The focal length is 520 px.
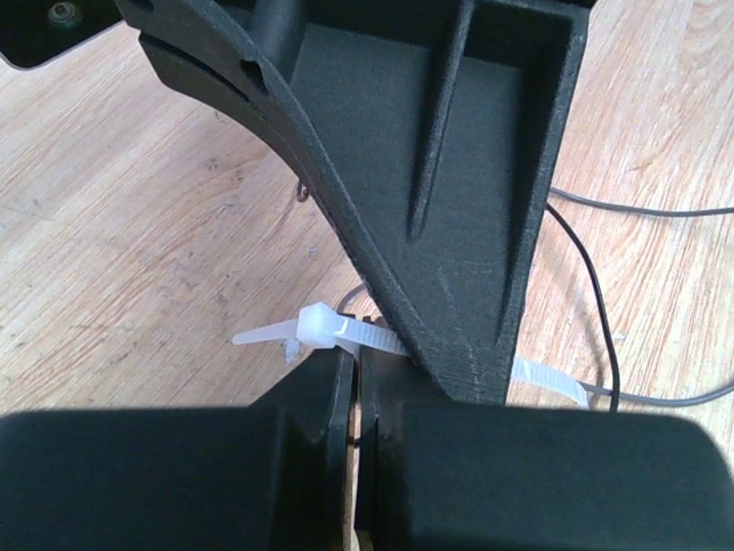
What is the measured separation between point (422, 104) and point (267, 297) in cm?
16.1

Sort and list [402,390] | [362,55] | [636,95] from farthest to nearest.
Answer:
[636,95]
[362,55]
[402,390]

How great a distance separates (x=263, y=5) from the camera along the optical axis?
0.338 feet

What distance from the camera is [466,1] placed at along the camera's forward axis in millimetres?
100

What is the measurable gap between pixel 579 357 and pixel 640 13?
280mm

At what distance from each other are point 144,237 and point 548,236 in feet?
0.692

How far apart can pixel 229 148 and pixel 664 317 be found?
249 mm

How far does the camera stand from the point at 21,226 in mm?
283

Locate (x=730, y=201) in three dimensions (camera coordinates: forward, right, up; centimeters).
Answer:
(27.2, 19.0, 3.9)

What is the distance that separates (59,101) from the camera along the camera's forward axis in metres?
0.343

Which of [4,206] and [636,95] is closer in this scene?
[4,206]

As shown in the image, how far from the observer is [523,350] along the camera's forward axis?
0.756 feet

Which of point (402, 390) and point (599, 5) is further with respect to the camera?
point (599, 5)

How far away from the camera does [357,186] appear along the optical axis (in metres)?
0.106

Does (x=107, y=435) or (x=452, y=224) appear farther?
(x=452, y=224)

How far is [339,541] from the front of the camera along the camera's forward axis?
0.224ft

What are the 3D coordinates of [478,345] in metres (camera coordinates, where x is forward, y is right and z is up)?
(0.100, 0.021, -0.013)

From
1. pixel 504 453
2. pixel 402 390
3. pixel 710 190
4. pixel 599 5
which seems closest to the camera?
pixel 504 453

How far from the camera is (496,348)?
10.0cm

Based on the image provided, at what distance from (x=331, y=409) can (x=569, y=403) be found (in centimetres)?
16.7

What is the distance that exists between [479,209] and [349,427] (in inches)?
2.10

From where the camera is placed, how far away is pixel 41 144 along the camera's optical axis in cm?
32.0

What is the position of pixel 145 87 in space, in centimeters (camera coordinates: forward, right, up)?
(34.7, -15.0, 12.7)
